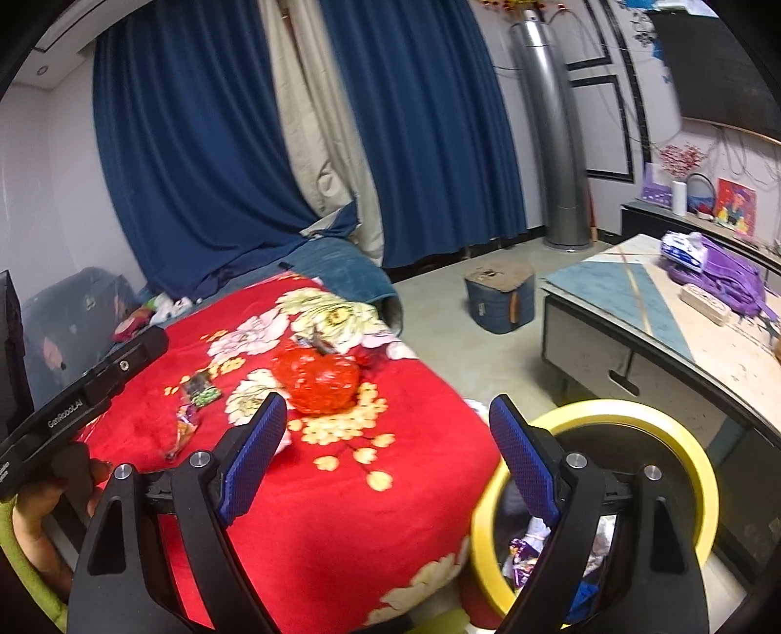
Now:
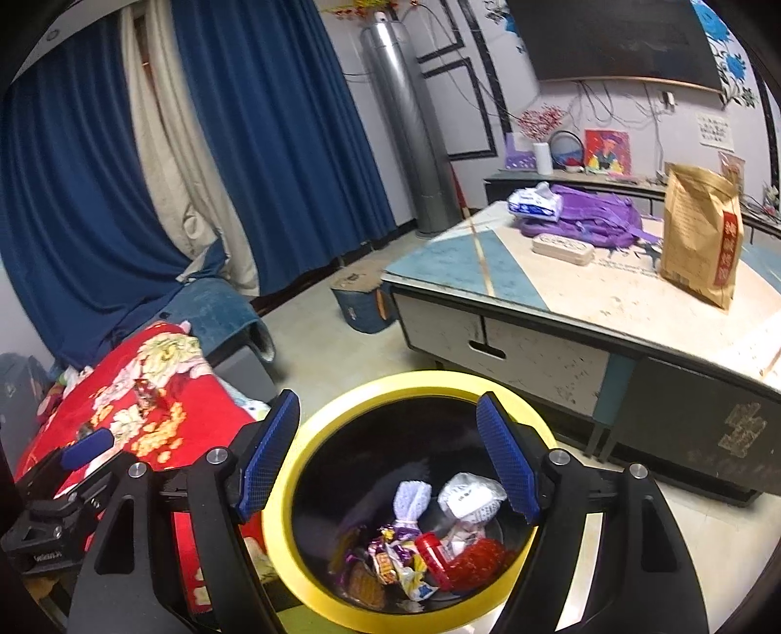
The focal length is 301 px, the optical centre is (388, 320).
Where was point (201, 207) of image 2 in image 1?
[339, 166]
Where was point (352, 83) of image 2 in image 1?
[500, 76]
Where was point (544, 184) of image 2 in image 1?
[697, 234]
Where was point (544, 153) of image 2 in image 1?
[681, 193]
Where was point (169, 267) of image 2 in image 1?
[294, 219]
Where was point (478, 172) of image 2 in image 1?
[613, 195]
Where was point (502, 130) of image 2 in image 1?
[642, 158]
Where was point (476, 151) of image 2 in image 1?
[613, 172]
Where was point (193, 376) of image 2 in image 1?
[393, 356]
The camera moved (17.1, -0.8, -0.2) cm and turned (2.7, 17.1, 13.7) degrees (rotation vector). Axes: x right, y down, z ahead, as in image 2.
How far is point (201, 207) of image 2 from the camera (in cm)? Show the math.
Same point in image 1: (339, 166)
Lens distortion: too large to triangulate
Depth ≈ 139.7 cm
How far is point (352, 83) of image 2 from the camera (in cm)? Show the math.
Same point in image 1: (500, 76)
Lens distortion: too large to triangulate
Depth ≈ 177.9 cm
